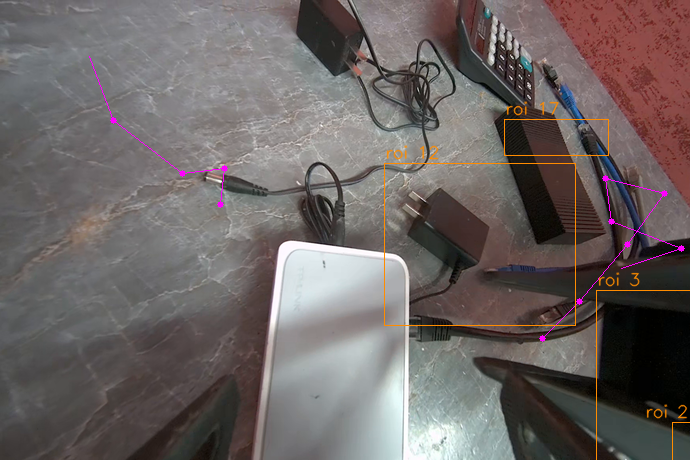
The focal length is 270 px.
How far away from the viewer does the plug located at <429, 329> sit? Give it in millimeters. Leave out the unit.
153
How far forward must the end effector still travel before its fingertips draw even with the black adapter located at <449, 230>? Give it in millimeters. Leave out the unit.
107
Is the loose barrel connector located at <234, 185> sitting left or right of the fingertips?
left
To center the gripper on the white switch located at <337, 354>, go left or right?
left
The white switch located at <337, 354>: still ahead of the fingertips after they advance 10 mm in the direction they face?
Yes.
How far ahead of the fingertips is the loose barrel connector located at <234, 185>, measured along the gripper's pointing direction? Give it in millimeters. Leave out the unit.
97
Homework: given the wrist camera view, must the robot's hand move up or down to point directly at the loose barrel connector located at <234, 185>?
up
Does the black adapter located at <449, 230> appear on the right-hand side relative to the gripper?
Yes.
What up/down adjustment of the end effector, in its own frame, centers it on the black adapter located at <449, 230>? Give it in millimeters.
up 7
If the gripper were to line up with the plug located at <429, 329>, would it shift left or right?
right
